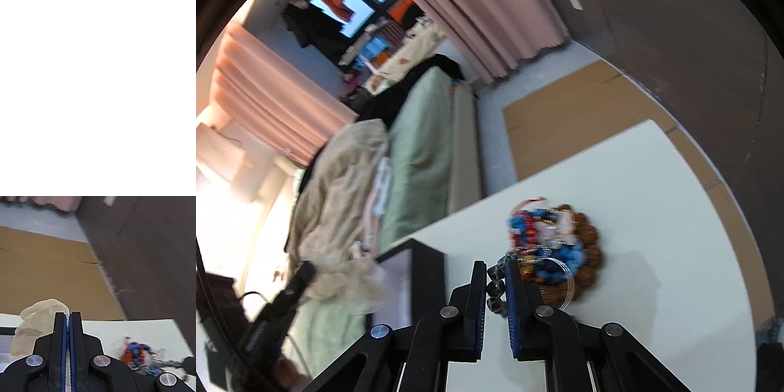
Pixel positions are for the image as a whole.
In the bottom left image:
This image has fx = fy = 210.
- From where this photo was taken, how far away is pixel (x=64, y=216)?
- About 168.9 centimetres
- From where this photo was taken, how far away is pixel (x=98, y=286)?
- About 120.6 centimetres
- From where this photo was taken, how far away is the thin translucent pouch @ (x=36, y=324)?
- About 14.8 centimetres
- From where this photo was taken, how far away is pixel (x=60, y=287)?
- About 105.5 centimetres
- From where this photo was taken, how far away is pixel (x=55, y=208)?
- About 170.6 centimetres
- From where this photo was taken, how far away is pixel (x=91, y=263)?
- About 133.5 centimetres
